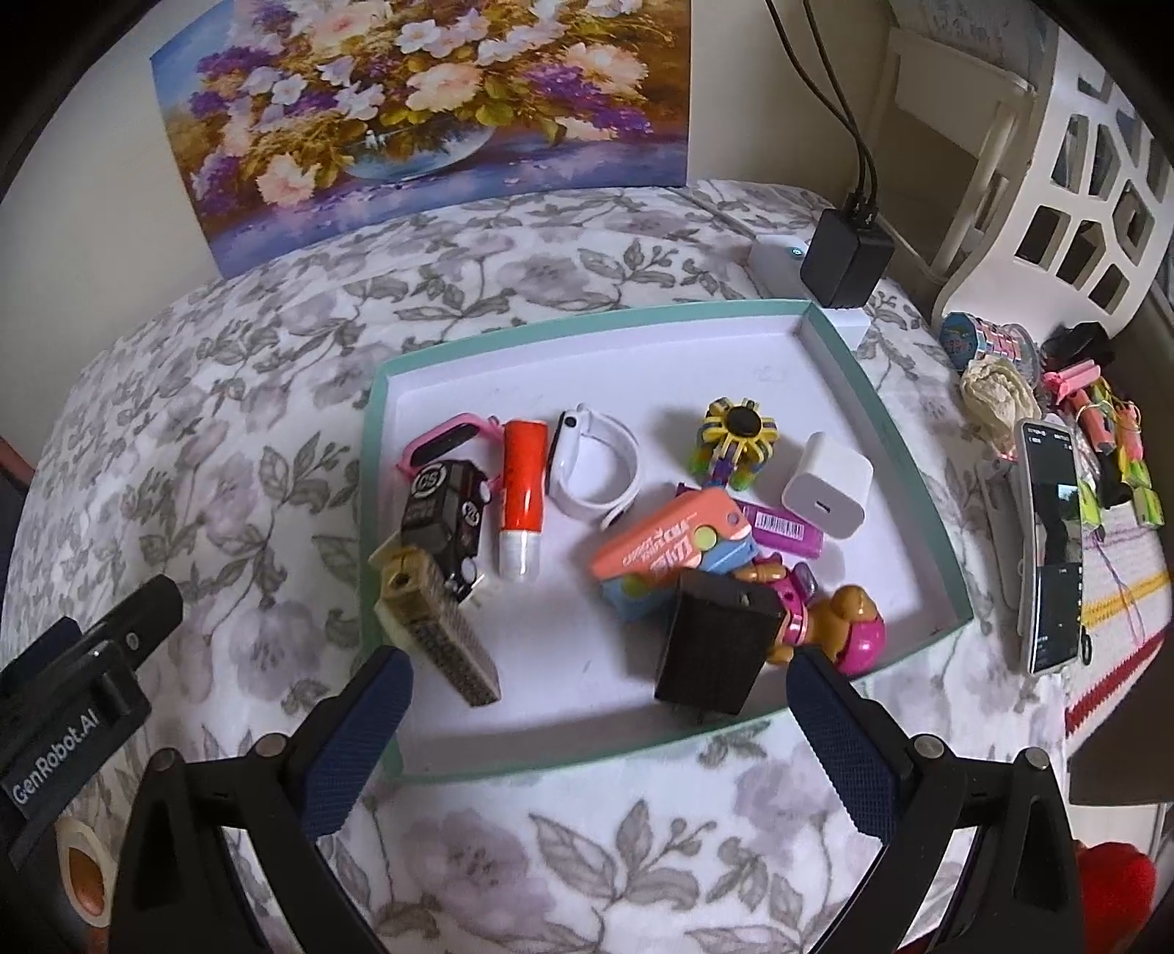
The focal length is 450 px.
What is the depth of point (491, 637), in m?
0.205
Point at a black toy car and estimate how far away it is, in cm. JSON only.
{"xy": [450, 492], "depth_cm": 18.5}
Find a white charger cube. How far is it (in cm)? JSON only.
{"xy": [829, 485], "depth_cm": 19.4}
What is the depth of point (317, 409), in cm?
27.2
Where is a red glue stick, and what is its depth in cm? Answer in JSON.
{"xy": [523, 468], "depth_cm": 20.3}
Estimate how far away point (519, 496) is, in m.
0.202
